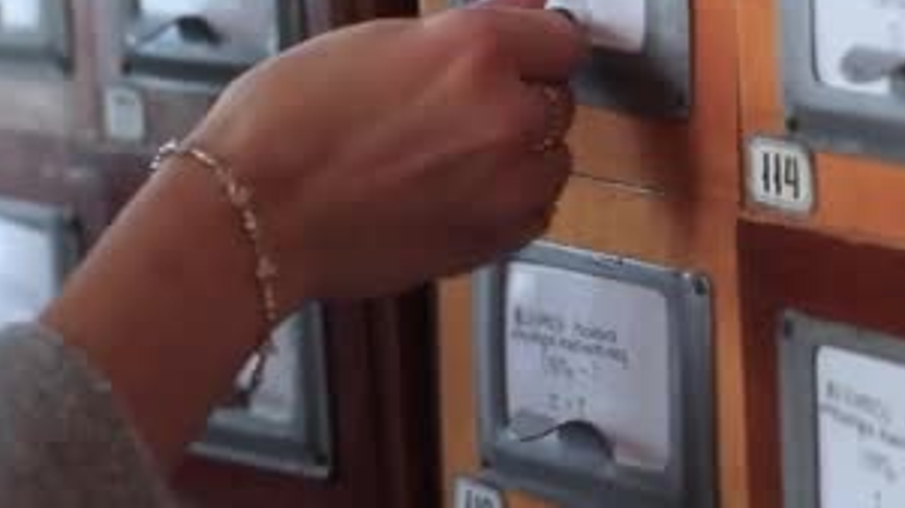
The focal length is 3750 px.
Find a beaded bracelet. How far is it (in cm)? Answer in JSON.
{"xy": [254, 244], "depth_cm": 105.5}
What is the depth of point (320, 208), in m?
1.070
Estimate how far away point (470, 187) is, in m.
1.097
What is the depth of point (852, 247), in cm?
107.8
